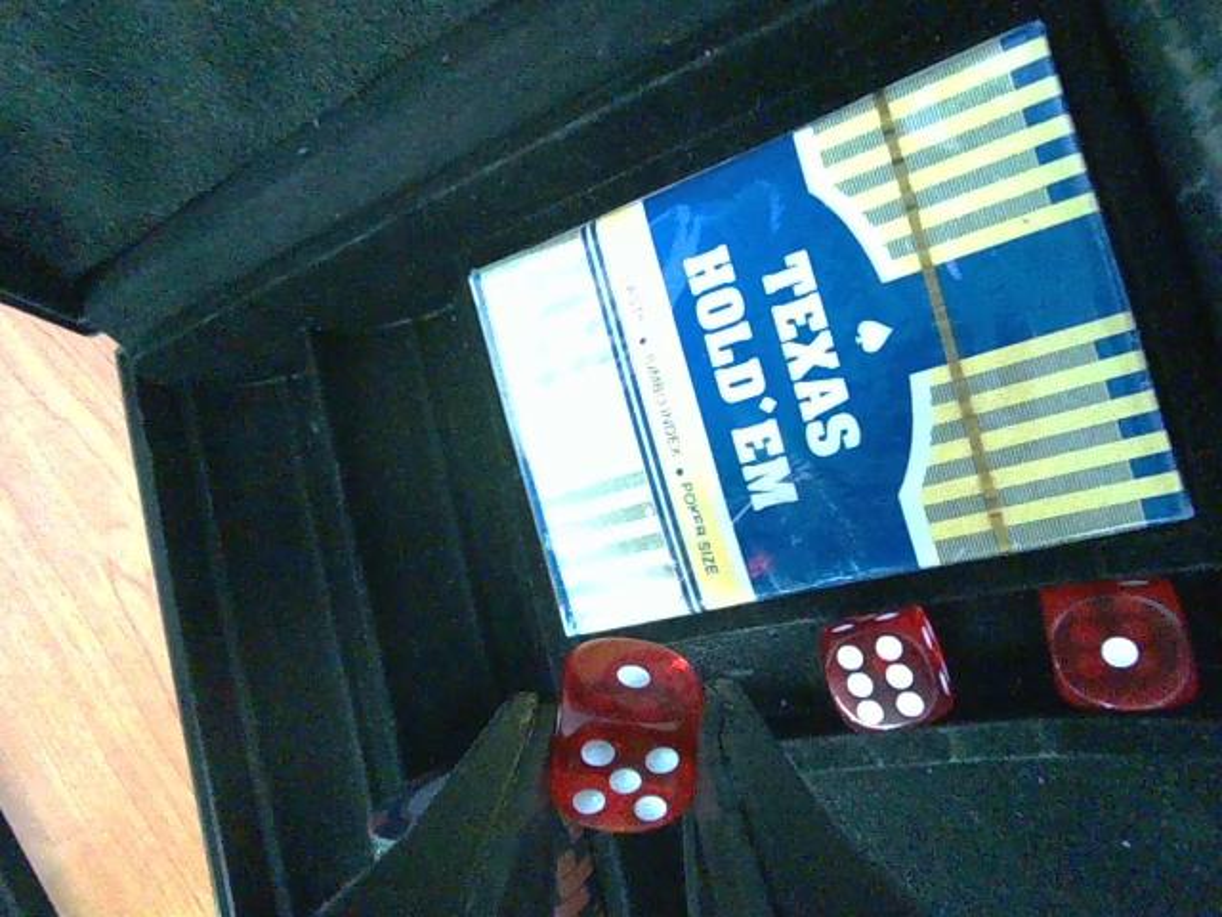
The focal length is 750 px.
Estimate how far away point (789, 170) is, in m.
0.10
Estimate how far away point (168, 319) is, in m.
0.16
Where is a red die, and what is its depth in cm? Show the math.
Pixel: (625, 740)
Edge pixels: (617, 831), (634, 641)
Apparent size = √((634 − 617)² + (831 − 641)²) = 191 px
Physical size ≈ 2.1 cm
Depth = focal length × physical size ÷ apparent size = 750 × 2.1 ÷ 191 = 8.2 cm
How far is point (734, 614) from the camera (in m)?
0.12
